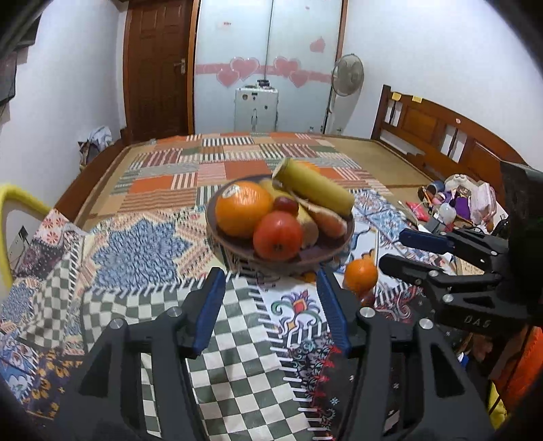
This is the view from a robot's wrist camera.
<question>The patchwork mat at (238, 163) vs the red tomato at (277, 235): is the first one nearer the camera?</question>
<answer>no</answer>
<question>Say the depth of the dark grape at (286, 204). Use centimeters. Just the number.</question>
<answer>22.1</answer>
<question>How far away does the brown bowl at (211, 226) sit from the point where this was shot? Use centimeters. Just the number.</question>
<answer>23.4</answer>
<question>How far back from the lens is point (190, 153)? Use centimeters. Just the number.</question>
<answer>93.3</answer>
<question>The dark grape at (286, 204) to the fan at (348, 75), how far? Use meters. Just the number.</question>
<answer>1.820</answer>
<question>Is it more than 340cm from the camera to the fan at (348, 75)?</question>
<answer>no</answer>
